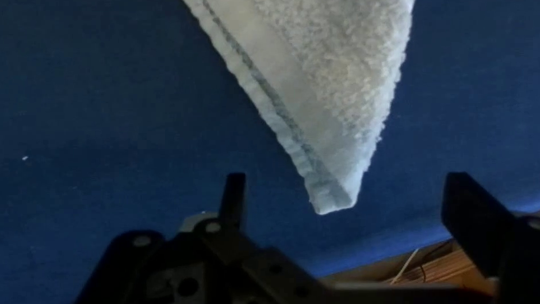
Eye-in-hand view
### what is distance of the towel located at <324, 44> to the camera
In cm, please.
16.5 cm.

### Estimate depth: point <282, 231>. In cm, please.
21.1 cm.

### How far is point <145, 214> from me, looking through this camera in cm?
20.9 cm.

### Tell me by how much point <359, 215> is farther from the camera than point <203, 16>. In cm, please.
4.1 cm.

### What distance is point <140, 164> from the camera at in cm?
19.6 cm.

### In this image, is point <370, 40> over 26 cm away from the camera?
No.

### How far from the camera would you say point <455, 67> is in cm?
17.1 cm.

